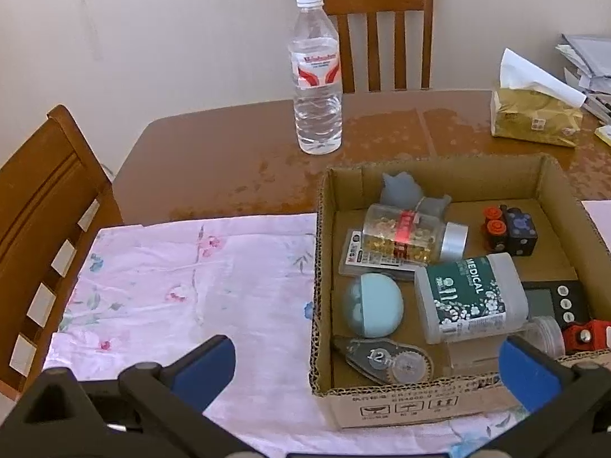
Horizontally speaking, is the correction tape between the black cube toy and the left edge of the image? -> yes
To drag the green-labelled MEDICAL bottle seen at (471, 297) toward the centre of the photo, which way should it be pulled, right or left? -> left
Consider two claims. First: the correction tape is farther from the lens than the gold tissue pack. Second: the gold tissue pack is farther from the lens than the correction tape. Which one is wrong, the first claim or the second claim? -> the first claim
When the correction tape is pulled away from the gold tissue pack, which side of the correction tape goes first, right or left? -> left
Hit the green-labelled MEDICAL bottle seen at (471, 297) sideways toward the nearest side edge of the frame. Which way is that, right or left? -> right
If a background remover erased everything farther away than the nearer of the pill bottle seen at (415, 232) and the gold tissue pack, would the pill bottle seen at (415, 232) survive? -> yes
